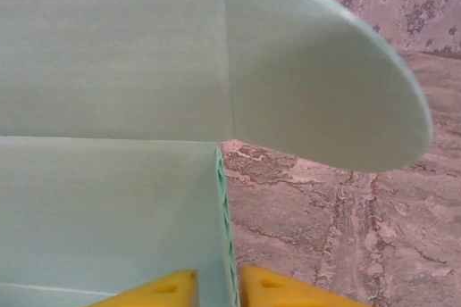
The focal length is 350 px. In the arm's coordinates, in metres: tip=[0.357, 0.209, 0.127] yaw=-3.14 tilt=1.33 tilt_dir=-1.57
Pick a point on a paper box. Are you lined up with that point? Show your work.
Paper box: pixel (92, 78)
Where the gripper would land, going straight down: below the picture
Offset right in the picture ≈ -0.024 m
Offset up in the picture ≈ 0.011 m
Picture right, in the arm's axes = (cos(yaw), sin(yaw)) = (cos(-3.14), sin(-3.14)) = (-1.000, -0.002)
Picture up, in the arm's axes = (-sin(yaw), cos(yaw)) = (0.002, -1.000)
Move = offset right · picture right + offset up · picture up = -0.024 · (-1.000, -0.002) + 0.011 · (0.002, -1.000) = (0.024, -0.011) m
Target = tip + move = (0.357, 0.209) + (0.024, -0.011) = (0.381, 0.198) m
Length of the move = √(0.024² + (-0.011)²) = 0.026 m
Lined up (within 0.02 m)? 0.026 ≥ 0.02, so no
